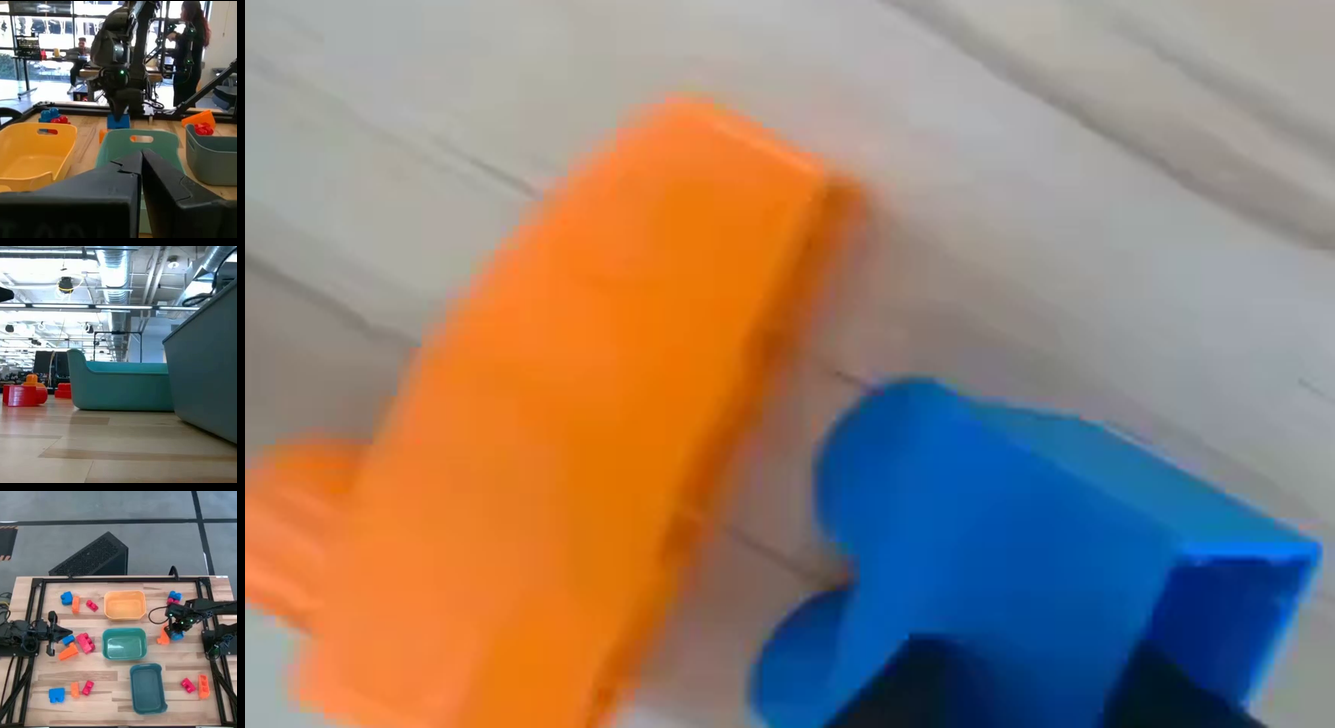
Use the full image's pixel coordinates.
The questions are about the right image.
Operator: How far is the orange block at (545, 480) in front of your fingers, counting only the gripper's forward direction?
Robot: Approximately 1.3 cm.
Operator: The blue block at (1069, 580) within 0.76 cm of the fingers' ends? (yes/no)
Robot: No.
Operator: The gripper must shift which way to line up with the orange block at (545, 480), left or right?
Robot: Confirmed: left.
